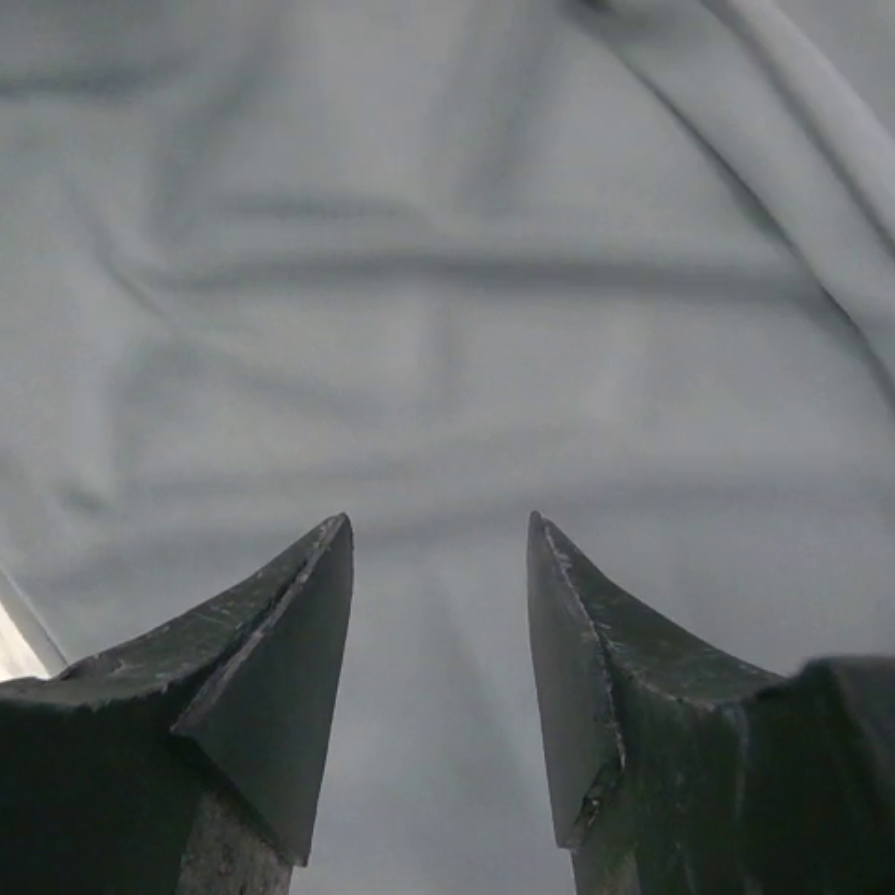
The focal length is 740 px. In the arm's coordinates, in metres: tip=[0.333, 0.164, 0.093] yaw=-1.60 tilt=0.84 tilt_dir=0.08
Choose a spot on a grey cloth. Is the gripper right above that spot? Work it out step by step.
Grey cloth: at (664, 275)
Where the gripper would land: (481, 492)
Gap right in the picture ≈ 0.055 m
Gap up in the picture ≈ 0.066 m
Picture right, in the arm's axes = (cos(yaw), sin(yaw)) = (cos(-1.60), sin(-1.60)) = (-0.029, -1.000)
Picture up, in the arm's axes = (-sin(yaw), cos(yaw)) = (1.000, -0.029)
Move = gap right * picture right + gap up * picture up = 0.055 * (-0.029, -1.000) + 0.066 * (1.000, -0.029) = (0.064, -0.057) m
Goal = tip + move = (0.333, 0.164) + (0.064, -0.057) = (0.397, 0.107) m
Distance to move = sqrt(0.064^2 + (-0.057)^2) = 0.086 m
Lined up (within 0.02 m)? 0.086 >= 0.02, so no
